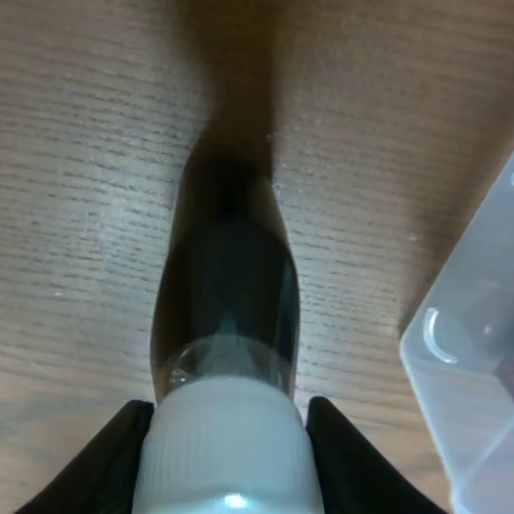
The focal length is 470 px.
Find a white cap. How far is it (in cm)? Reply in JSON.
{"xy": [229, 464], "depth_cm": 6.9}
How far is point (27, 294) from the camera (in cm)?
18.3
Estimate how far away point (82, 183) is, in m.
0.16
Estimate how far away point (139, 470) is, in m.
0.08
